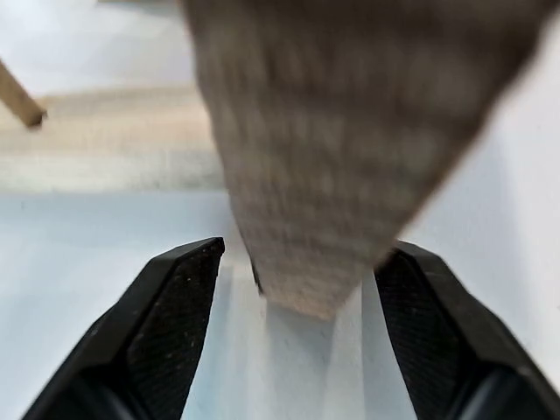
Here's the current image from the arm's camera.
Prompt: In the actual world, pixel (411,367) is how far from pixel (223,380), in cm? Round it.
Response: 6

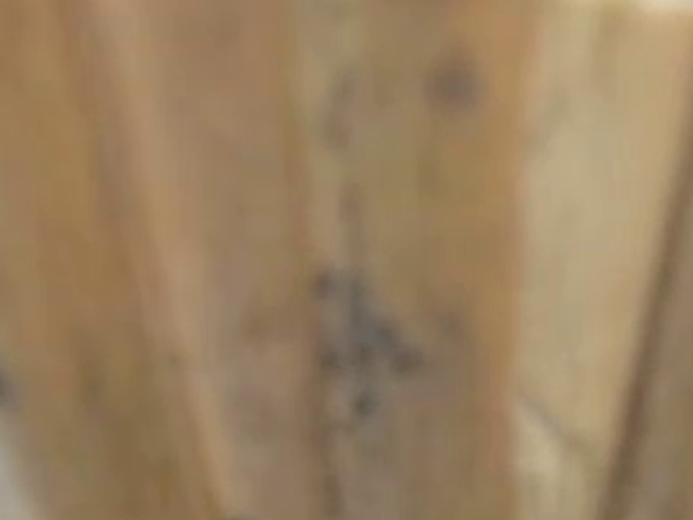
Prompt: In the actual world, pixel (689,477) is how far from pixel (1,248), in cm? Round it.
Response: 4

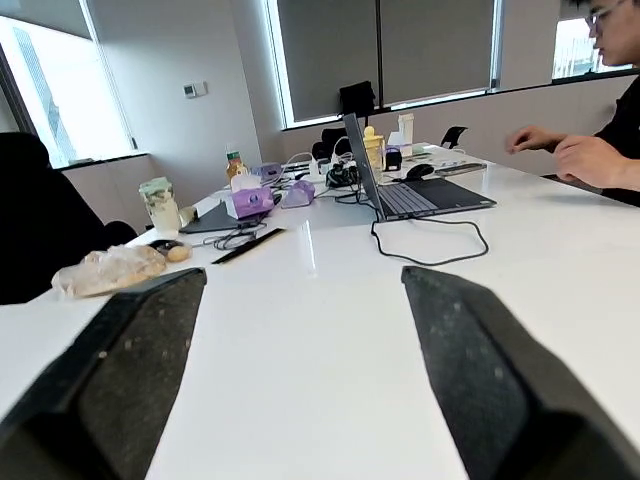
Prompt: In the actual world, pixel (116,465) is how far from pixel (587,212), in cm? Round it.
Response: 76

